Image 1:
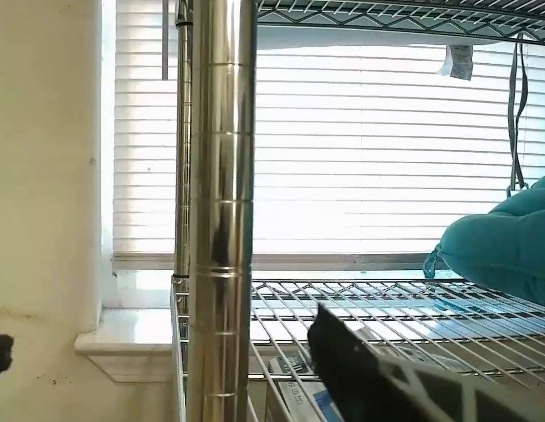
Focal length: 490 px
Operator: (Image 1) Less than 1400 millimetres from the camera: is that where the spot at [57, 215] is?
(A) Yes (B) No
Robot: (A) Yes
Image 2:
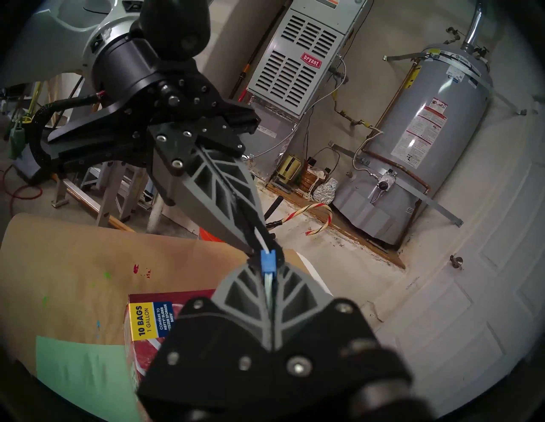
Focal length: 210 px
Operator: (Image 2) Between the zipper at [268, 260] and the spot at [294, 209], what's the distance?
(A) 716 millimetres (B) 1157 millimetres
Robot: (B) 1157 millimetres
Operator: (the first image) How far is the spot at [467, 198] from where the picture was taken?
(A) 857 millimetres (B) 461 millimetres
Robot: (A) 857 millimetres
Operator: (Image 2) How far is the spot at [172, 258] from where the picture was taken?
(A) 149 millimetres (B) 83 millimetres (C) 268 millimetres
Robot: (C) 268 millimetres
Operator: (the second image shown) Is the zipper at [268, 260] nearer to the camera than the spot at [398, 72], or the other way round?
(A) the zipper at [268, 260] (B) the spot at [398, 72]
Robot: (A) the zipper at [268, 260]
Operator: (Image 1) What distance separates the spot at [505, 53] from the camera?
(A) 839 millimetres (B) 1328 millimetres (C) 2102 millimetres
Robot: (A) 839 millimetres
